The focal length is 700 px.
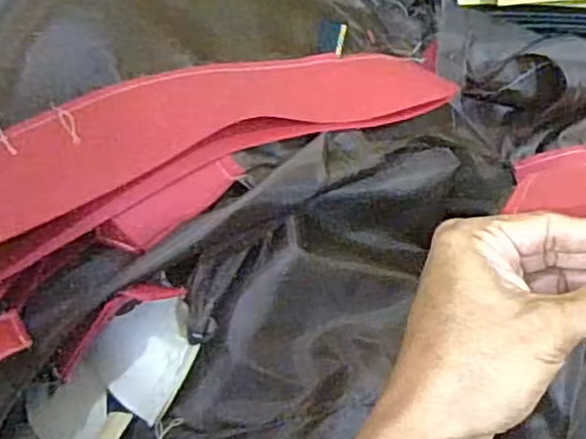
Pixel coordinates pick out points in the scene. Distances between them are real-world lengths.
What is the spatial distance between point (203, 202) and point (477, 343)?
0.750 ft

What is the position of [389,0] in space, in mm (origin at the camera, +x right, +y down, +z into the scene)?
(107, -229, 752)

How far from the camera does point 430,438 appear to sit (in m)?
0.252

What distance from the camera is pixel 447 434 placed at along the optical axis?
0.826 feet

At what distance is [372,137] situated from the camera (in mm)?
487

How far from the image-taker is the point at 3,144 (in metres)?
0.456

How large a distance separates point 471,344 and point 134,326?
0.256m

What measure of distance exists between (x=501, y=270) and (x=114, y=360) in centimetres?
27.6

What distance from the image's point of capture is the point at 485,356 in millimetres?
247

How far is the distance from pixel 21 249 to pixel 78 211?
36 mm

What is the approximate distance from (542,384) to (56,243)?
0.965ft

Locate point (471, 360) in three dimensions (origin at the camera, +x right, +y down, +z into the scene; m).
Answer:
(0.066, 0.052, 0.248)

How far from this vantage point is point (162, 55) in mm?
522

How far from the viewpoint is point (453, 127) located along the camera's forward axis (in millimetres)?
533

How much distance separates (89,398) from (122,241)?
0.347 ft

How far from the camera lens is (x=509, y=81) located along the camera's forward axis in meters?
0.585

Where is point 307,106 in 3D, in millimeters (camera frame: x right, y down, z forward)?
(13, -72, 470)

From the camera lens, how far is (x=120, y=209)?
1.432 ft
